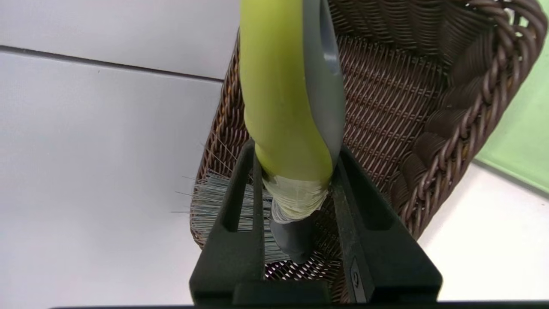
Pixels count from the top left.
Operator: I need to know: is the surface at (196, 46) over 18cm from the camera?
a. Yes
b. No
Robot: a
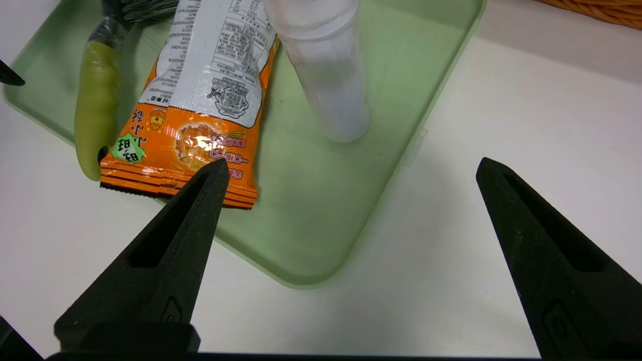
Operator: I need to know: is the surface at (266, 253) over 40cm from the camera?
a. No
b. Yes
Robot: a
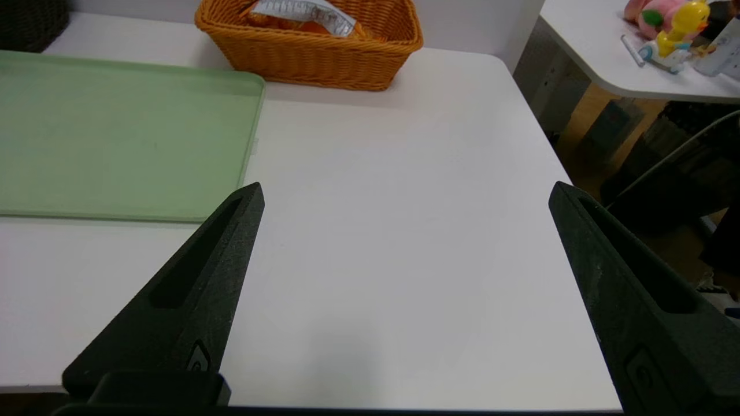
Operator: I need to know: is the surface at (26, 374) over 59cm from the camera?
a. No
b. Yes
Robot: a
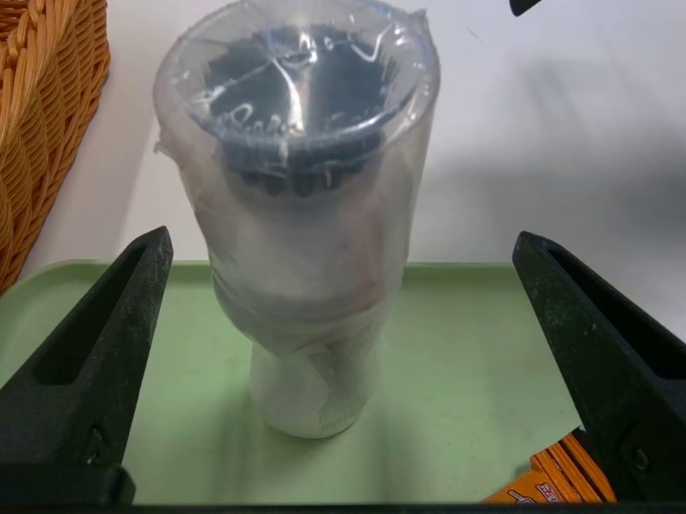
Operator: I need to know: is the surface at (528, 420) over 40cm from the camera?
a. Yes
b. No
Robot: b
